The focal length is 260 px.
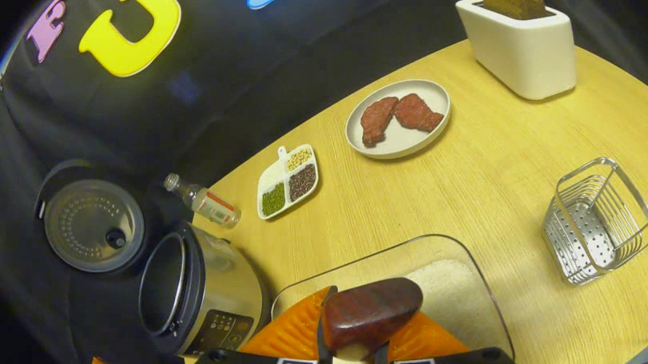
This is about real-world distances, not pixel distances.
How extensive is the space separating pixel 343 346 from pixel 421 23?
2.445 ft

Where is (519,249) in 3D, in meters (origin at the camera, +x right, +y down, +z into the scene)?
(0.214, 0.086, 0.214)

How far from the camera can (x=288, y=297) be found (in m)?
0.365

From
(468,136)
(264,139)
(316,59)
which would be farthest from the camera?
(264,139)

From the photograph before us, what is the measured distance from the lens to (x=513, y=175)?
0.870ft

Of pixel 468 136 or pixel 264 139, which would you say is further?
pixel 264 139

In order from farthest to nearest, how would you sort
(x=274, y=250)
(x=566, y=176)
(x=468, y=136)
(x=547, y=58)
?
1. (x=274, y=250)
2. (x=468, y=136)
3. (x=547, y=58)
4. (x=566, y=176)

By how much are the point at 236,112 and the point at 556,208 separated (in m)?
0.719

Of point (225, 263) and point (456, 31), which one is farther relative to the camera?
point (456, 31)

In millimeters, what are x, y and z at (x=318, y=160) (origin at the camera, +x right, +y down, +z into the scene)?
(-12, -49, 528)

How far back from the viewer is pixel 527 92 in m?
0.272

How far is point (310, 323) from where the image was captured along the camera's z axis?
95mm

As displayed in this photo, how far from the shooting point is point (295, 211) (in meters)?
0.476

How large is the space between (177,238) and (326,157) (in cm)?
32.9

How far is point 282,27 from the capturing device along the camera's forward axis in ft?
1.678

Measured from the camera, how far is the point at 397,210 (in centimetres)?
34.8

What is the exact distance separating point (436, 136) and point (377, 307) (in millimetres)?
359

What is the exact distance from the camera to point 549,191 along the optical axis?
22.0 centimetres

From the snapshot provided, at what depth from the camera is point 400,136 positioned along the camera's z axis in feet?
1.392

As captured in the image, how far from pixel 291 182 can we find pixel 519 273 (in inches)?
17.05

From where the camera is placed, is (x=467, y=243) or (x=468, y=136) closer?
(x=467, y=243)

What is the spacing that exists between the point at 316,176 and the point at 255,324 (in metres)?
0.304

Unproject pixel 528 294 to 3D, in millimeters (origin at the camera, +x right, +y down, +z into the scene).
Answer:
(209, 135, 178)
